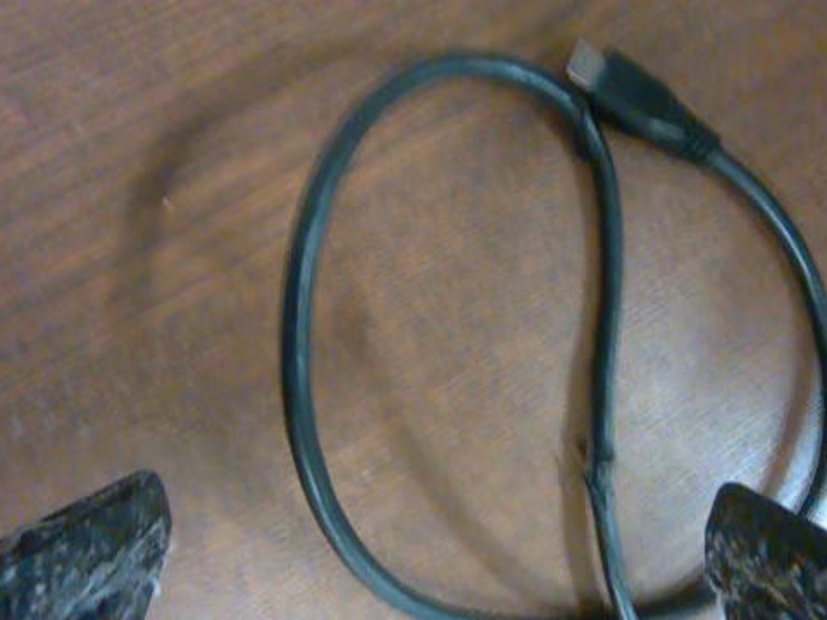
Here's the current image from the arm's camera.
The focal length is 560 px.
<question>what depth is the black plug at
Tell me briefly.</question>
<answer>0.143 metres, roughly.</answer>
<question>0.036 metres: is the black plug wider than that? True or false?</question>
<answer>false</answer>
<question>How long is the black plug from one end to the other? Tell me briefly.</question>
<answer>I'd guess 0.045 metres.</answer>
